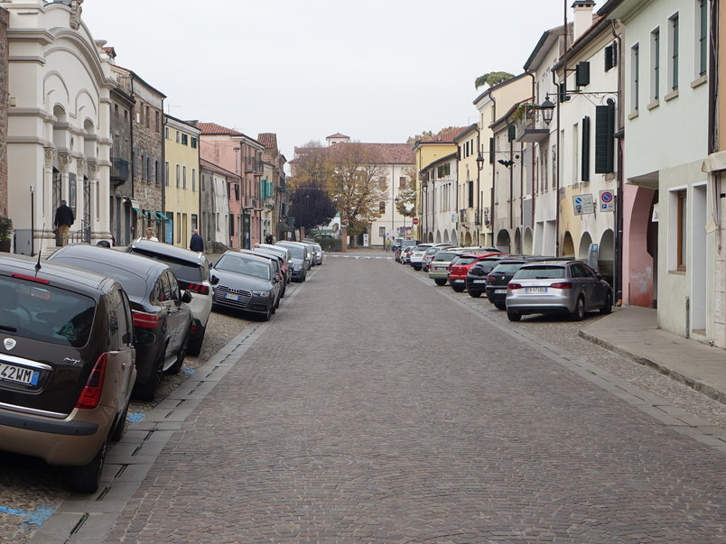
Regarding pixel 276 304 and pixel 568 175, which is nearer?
pixel 276 304

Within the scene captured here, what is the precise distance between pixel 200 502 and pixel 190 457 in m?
1.64

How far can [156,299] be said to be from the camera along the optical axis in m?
12.6

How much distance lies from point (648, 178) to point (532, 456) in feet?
52.7

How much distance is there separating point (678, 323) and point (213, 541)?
15.9 m

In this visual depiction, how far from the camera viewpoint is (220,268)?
26.4m

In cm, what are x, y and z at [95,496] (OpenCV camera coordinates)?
(-180, 151, 742)

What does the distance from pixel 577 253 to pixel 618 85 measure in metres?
11.2

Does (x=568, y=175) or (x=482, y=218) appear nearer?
(x=568, y=175)

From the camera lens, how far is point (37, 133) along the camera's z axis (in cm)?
3997

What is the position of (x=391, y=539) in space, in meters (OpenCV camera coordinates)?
(0.16, 1.49, 6.20)

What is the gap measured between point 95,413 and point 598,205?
27.1 meters

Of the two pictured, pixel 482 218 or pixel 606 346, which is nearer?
pixel 606 346

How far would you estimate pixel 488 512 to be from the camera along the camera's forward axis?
6.92 metres

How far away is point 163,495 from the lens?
7408 millimetres

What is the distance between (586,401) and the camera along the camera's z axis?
12573 mm

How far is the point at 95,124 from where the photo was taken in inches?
1975

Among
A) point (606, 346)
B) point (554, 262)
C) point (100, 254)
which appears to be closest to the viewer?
point (100, 254)

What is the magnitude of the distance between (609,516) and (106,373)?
338 centimetres

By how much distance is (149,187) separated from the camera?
6388 cm

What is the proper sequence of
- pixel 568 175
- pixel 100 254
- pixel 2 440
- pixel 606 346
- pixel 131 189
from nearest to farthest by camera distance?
pixel 2 440
pixel 100 254
pixel 606 346
pixel 568 175
pixel 131 189

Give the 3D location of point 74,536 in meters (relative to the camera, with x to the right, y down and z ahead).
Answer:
(-1.66, 1.52, 6.34)

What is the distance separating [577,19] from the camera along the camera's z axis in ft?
140
